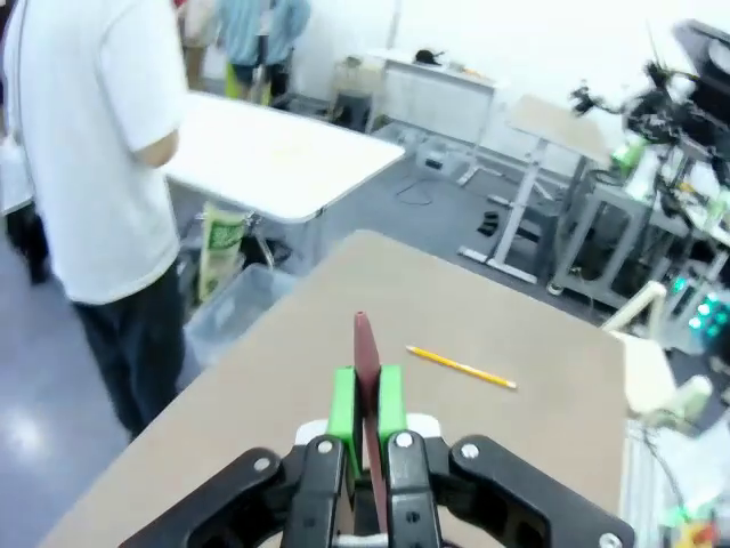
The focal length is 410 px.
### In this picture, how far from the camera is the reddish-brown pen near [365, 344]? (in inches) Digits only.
5.5

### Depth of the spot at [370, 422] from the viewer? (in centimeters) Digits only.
14.0

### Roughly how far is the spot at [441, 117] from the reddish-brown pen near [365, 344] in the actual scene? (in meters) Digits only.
4.311

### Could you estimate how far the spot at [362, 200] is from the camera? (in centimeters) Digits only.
290.1

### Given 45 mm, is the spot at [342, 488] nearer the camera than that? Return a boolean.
false

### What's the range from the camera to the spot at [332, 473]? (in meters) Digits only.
0.095

